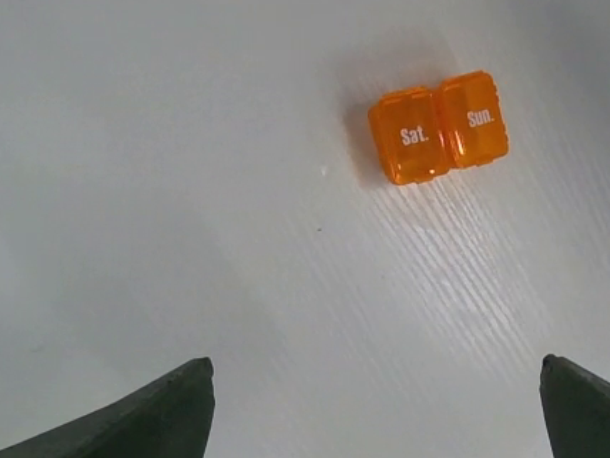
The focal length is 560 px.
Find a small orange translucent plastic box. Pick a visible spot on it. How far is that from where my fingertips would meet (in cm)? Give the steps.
Where the fingertips would meet: pixel (377, 371), depth ≈ 14.9 cm
Small orange translucent plastic box: pixel (428, 130), depth ≈ 25.0 cm
Forward = object depth - fingertip depth = 25.0 - 14.9 = 10.1 cm
Right of the fingertips ≈ 2.2 cm
Down from the fingertips ≈ -9.6 cm
Distance = √(forward² + right² + down²) = √(10.1² + 2.2² + (-9.6)²) = 14.1 cm
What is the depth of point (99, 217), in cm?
23.6
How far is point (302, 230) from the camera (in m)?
0.262
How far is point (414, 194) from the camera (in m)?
0.276
